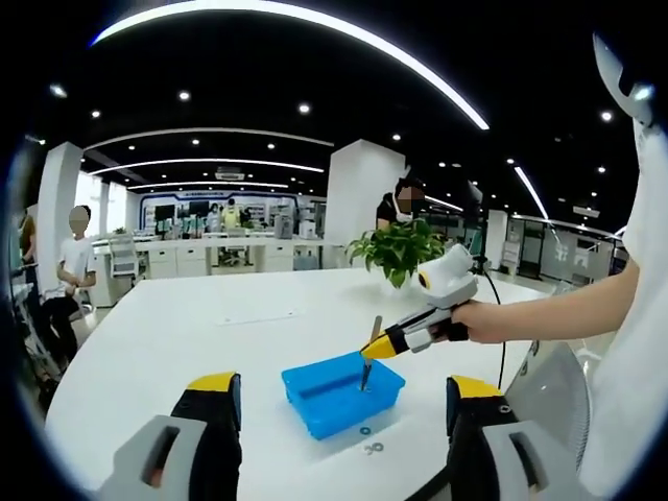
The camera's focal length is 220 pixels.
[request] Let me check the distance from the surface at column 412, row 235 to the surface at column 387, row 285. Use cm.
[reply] Approximately 35.5 cm.
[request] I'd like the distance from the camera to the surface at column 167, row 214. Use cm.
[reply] Roughly 378.9 cm from the viewpoint.
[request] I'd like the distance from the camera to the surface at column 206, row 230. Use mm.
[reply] 4689 mm or so.
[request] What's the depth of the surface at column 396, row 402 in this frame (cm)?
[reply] The camera is 33.0 cm from the surface at column 396, row 402.
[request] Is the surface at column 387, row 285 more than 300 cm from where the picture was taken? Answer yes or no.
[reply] no
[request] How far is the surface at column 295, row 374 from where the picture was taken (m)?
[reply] 0.325 m from the camera.
